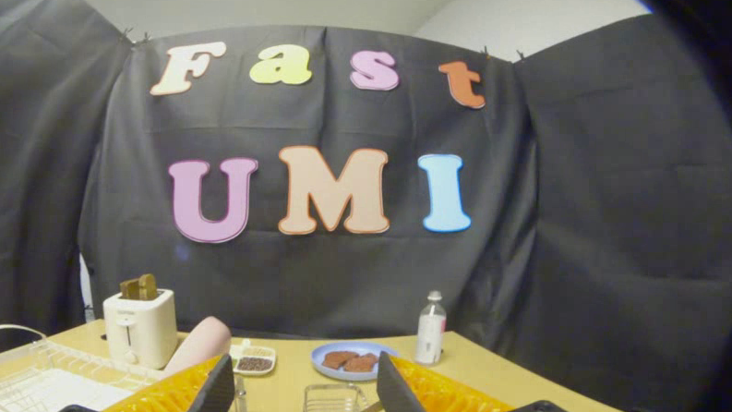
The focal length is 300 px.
- Which is farther out, the spot at x=355, y=382 or the spot at x=449, y=317?
- It's the spot at x=449, y=317.
- Which is farther out, the spot at x=136, y=286 or the spot at x=373, y=129?
- It's the spot at x=373, y=129.
- Give the depth of the spot at x=318, y=170 relative to the camera. Roughly is fine.
- I'd say 99 cm.
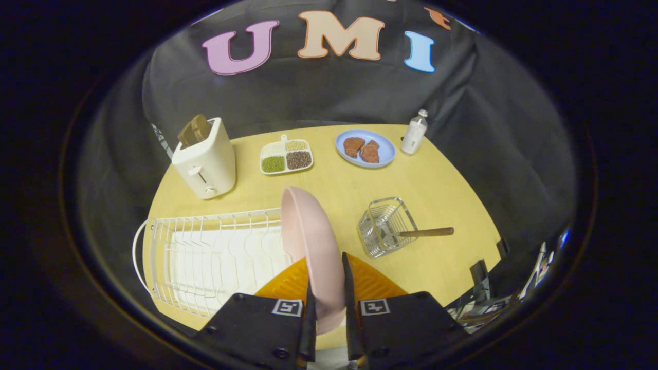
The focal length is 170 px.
- Which is farther out, the spot at x=340, y=98 or the spot at x=282, y=143?
- It's the spot at x=340, y=98.
- Which is farther out, the spot at x=262, y=139 or the spot at x=308, y=189?
- It's the spot at x=262, y=139.
- Give the depth of the spot at x=354, y=232 relative to the camera. Roughly is fine.
- I'd say 38 cm.
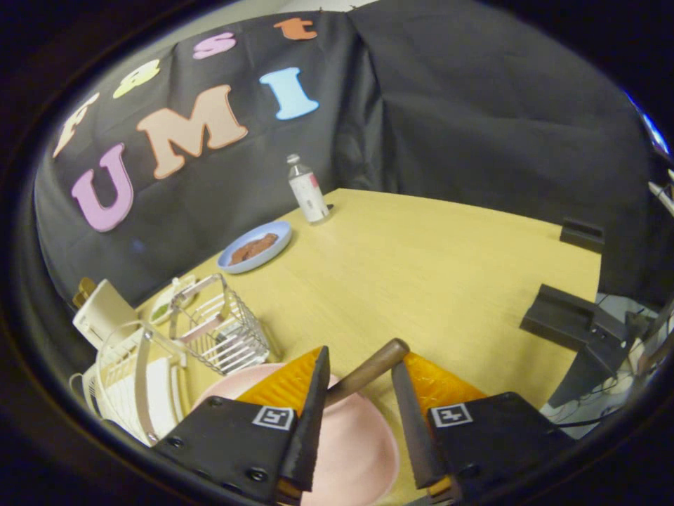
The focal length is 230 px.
- Which is farther out, the spot at x=385, y=299 or the spot at x=507, y=359?
- It's the spot at x=385, y=299.
- Which is farther out, the spot at x=423, y=116 or the spot at x=544, y=292?
- It's the spot at x=423, y=116.
- Give the depth of the spot at x=247, y=336 relative to the camera. Roughly is fine.
- I'd say 21 cm.
